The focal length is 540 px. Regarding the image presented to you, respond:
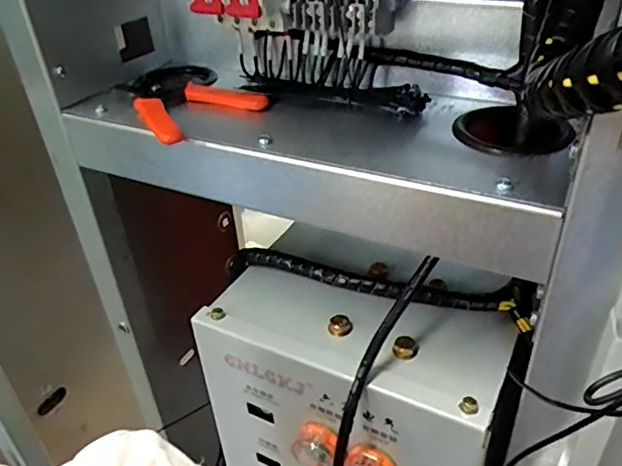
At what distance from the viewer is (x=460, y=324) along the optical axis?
0.471 m

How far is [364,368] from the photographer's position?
1.383ft

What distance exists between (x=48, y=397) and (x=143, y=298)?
1.962 feet

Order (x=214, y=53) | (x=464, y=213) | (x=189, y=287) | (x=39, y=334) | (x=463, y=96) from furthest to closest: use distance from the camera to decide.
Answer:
(x=39, y=334), (x=189, y=287), (x=214, y=53), (x=463, y=96), (x=464, y=213)

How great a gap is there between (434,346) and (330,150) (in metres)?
0.189

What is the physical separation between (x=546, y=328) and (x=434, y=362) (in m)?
0.112

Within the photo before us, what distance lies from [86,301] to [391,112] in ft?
4.156

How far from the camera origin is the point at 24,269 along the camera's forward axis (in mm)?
1342

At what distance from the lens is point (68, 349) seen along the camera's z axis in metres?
1.583

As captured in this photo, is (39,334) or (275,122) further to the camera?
(39,334)

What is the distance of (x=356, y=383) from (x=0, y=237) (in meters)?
1.092

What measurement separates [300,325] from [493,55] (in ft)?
0.906

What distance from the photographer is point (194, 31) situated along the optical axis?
1.821 ft

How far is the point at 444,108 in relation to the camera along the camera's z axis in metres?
0.431

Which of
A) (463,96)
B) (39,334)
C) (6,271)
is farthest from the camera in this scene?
(39,334)

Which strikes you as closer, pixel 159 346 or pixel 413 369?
pixel 413 369

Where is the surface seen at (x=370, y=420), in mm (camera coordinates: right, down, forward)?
(49, 155, 441)

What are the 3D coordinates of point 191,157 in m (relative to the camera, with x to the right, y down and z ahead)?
(-0.092, -0.059, 0.414)

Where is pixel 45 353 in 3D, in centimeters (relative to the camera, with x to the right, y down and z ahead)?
(-78.9, 35.7, 159.0)

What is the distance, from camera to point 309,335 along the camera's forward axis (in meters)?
0.470

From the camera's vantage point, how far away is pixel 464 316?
476 millimetres

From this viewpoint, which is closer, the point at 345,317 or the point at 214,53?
the point at 345,317

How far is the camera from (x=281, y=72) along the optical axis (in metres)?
0.513
